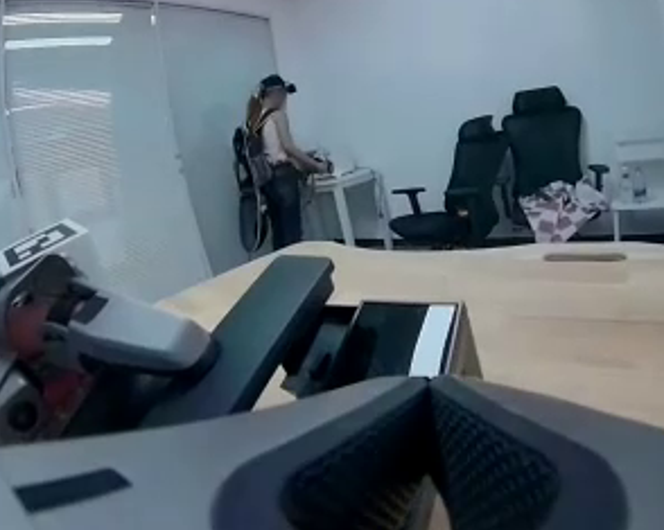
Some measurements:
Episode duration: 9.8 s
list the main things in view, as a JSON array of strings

["person in a cap", "office chairs", "patterned cloth", "white side table", "wooden table", "open box", "glass partition", "bottles", "robot gripper"]

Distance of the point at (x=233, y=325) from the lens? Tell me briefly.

0.20 metres from the camera.

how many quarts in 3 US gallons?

12 quarts

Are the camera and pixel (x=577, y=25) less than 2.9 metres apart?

yes

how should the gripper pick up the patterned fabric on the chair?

Pinch a loose fold and lift slowly.

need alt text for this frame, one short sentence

A robot's view across a wooden table with an open box on it, in an office room.

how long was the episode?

9.8 s

